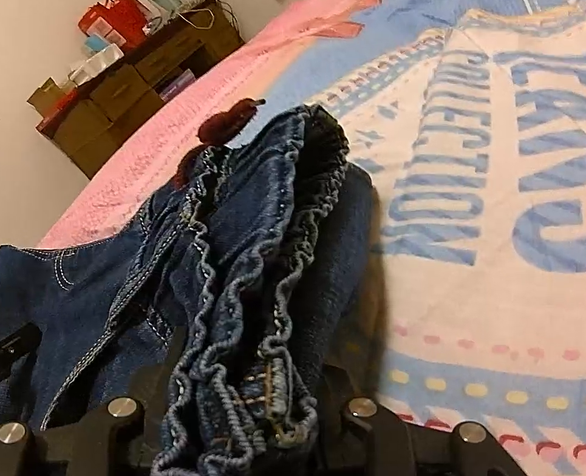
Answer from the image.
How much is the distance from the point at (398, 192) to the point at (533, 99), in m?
Approximately 0.096 m.
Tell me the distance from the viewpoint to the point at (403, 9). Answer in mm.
Approximately 354 mm.
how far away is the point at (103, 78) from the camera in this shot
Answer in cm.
Approximately 135.2 cm.
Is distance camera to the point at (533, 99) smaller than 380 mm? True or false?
True.
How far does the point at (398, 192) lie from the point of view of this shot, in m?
Approximately 0.167 m.
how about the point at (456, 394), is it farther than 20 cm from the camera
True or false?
False.
